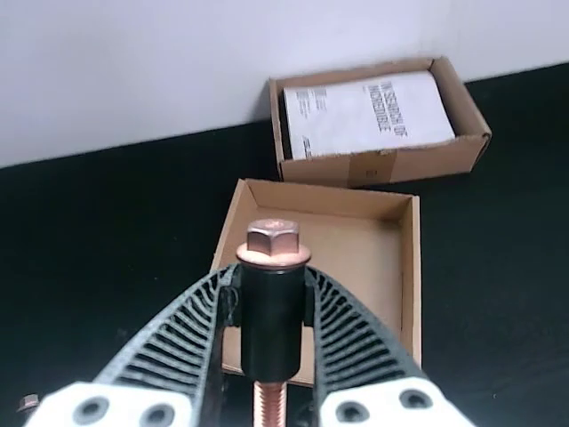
> The cardboard box at (453, 156) length? [cm]
17.9
> Estimate depth: the cardboard box at (453, 156). [cm]
36.0
